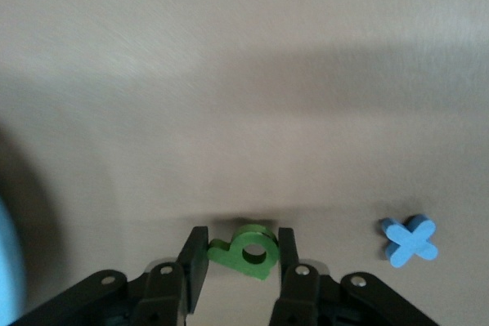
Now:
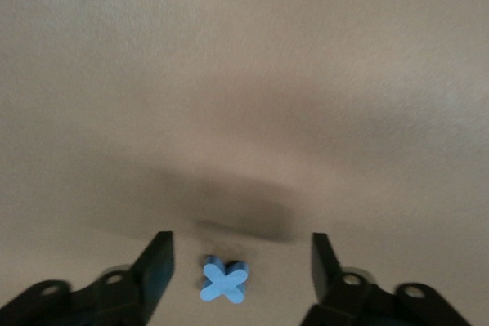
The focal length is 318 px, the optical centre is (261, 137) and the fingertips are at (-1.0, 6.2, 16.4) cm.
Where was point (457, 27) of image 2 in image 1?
out of view
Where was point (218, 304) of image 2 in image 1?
[413, 266]
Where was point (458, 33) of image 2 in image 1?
out of view
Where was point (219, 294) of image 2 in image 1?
[411, 255]
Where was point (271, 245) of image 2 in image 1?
[446, 186]
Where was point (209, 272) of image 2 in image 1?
[394, 234]
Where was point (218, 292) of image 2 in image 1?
[410, 253]
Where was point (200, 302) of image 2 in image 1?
[393, 270]
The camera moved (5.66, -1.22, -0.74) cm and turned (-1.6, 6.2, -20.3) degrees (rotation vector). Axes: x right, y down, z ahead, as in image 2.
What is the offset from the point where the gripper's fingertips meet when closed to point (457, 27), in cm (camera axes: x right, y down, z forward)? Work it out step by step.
Match in image 1: out of view, so can't triangulate
Depth by eye ≈ 14.9 cm
Right of the camera = (x - centre x) · depth / focal length = (457 - 261) · 14.9 / 318 = 9.2 cm
Down from the camera = (y - centre y) · depth / focal length = (27 - 137) · 14.9 / 318 = -5.2 cm
Offset = (right, down, depth) - fingertips = (9.2, -5.2, 14.9) - (-1.0, 6.2, 16.4) = (10.2, -11.4, -1.5) cm
Between the fingers? no
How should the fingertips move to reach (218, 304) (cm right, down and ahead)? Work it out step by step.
Match in image 1: (413, 266)
Lens distortion: small
Without the rotation = (413, 266) rotated by (1.6, -6.2, 20.3) degrees = (323, 288)
Shift in x = 323 - 218 = 105 px
Pixels from centre = 323 - 261 = 62 px
Depth = (focal length · move right - pixels from centre · move ahead) / shift = (318 · 5.66 - 62 · (-0.74)) / 105 = (1799.88 - (-45.88)) / 105 = 1845.76 / 105 = 17.6 cm
Right of the camera = (x - centre x) · depth / focal length = (218 - 261) · 17.6 / 318 = -2.4 cm
Down from the camera = (y - centre y) · depth / focal length = (304 - 137) · 17.6 / 318 = 9.2 cm
Offset = (right, down, depth) - fingertips = (-2.4, 9.2, 17.6) - (-1.0, 6.2, 16.4) = (-1.4, 3.0, 1.2) cm
Between the fingers? no
